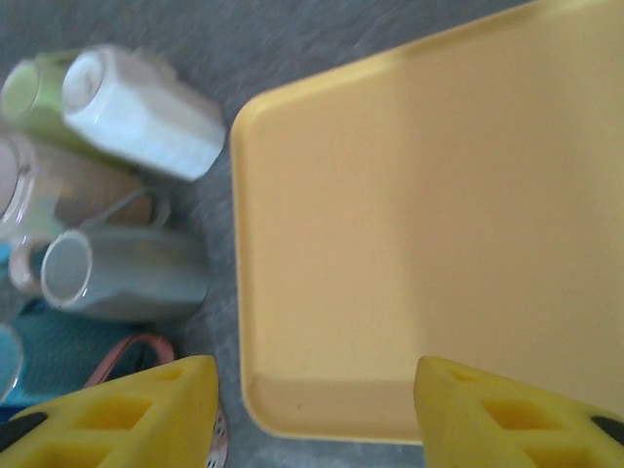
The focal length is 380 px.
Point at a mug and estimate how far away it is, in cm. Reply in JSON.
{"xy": [124, 273], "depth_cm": 26.3}
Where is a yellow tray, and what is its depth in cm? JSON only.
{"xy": [430, 185], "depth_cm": 26.5}
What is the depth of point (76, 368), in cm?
28.5
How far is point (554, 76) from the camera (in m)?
0.24
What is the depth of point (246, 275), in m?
0.31
